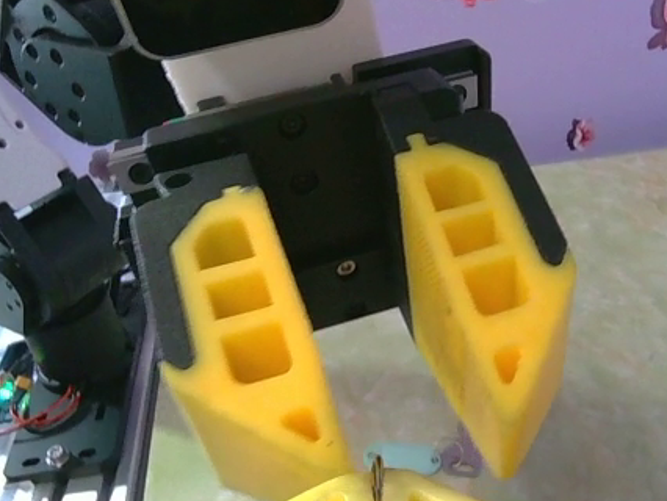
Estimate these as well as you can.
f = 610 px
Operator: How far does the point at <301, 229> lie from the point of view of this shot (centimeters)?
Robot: 15.7cm
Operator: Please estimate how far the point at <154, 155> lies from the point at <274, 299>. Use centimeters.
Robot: 4.9cm
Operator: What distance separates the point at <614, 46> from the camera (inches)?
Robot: 27.9in
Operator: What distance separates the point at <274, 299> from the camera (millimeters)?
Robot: 111mm
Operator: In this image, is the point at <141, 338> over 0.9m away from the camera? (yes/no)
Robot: no
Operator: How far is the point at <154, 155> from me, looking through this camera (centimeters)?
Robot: 13.7cm
